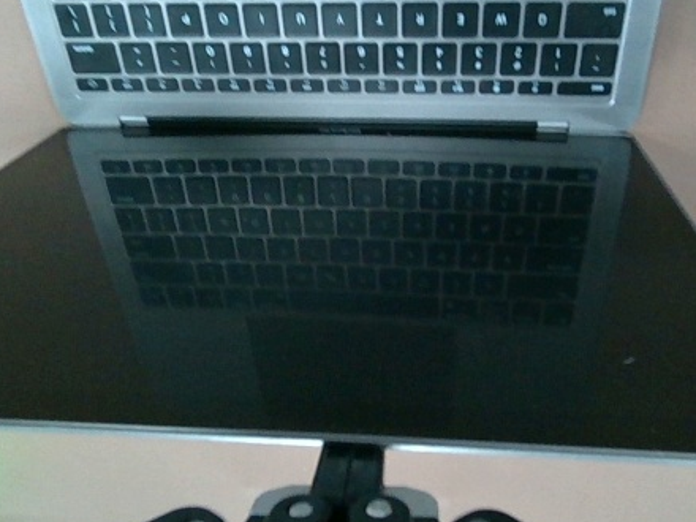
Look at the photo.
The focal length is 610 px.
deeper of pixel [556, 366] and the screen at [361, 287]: screen at [361, 287]
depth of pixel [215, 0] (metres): 0.29
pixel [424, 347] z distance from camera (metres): 0.17
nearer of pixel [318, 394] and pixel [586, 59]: pixel [318, 394]
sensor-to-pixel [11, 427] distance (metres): 0.16
